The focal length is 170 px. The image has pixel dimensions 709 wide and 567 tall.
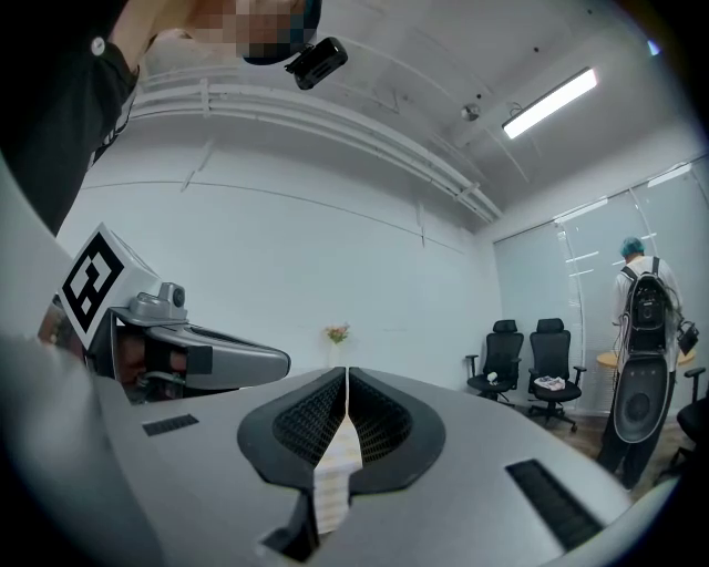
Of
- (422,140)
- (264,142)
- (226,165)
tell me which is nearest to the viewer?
(226,165)

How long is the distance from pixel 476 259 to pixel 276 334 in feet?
8.868

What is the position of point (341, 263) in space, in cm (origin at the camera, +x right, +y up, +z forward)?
(-8.4, 17.4, 129.6)

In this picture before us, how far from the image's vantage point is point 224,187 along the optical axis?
1.008 meters

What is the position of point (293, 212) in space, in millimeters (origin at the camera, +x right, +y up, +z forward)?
(-462, 570, 1203)

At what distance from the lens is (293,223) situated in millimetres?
1192

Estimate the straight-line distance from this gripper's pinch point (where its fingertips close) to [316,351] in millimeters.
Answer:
1115

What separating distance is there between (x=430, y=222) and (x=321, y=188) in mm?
1306

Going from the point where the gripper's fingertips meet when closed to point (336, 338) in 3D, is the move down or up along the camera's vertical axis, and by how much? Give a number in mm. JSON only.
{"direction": "down", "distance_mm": 310}

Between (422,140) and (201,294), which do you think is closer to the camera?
(201,294)

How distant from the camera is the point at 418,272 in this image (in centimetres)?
160.2

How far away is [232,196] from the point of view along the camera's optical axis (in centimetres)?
102.8

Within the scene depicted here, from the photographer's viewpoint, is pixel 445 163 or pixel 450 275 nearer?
pixel 445 163

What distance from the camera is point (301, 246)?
46.94 inches

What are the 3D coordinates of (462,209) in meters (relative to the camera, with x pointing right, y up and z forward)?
(1.753, 1.205, 2.265)

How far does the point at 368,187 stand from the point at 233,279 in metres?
1.459

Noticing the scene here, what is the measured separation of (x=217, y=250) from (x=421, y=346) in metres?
1.846

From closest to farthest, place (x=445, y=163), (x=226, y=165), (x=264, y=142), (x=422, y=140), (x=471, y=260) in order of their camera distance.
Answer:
(x=226, y=165), (x=264, y=142), (x=445, y=163), (x=422, y=140), (x=471, y=260)

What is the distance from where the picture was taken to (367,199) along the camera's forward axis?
1.513 meters

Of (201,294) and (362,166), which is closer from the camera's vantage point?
(201,294)

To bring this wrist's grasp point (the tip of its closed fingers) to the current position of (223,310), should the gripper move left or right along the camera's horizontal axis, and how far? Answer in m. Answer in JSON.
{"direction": "left", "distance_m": 0.825}

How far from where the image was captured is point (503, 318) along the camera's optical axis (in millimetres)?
1766

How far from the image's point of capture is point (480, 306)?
199.4cm

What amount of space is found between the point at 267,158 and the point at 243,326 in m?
1.397

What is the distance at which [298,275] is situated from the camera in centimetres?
115.2

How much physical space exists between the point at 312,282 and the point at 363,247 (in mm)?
534

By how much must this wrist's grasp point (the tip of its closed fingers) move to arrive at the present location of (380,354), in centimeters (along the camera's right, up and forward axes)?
(23.6, -51.6, 119.4)
